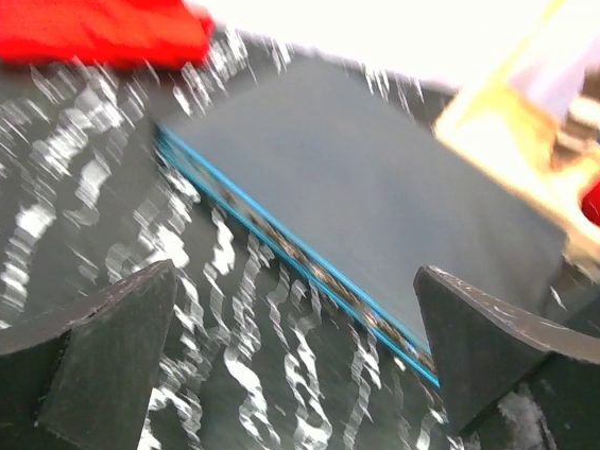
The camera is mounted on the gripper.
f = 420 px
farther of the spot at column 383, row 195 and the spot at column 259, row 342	the spot at column 383, row 195
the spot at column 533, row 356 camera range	7.7 centimetres
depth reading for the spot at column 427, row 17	63.6 centimetres
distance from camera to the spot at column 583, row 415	6.4 centimetres
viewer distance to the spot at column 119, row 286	11.5 centimetres
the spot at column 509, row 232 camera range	50.6 centimetres
